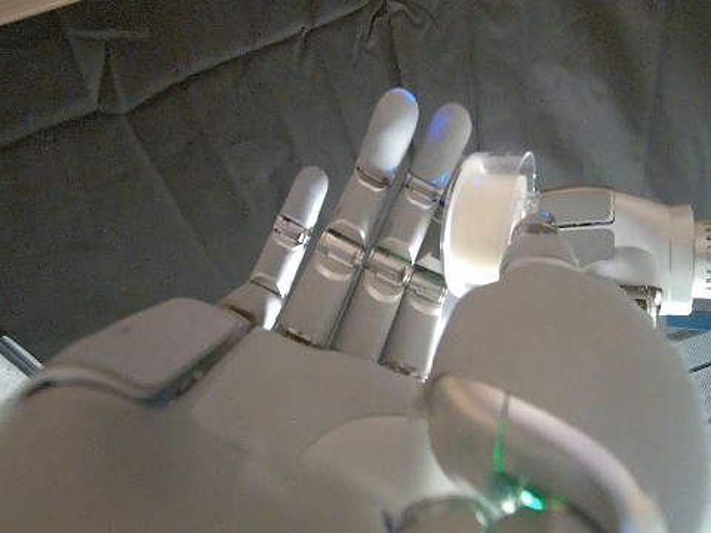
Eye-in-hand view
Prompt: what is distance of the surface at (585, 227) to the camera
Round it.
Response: About 8in from the camera.

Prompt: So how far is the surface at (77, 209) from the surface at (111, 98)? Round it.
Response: The distance is about 7in.

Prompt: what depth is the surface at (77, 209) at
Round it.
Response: 21in or so.

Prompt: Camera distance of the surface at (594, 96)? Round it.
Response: 21in, roughly.

